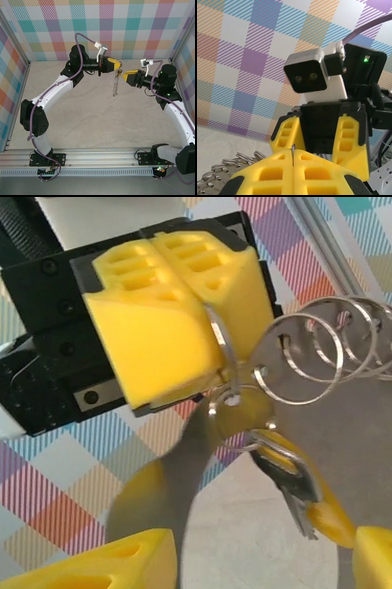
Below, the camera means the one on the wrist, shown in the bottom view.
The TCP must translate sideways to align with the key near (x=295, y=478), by 0.9 cm to the right.
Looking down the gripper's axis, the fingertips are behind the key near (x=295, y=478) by 2.0 cm.
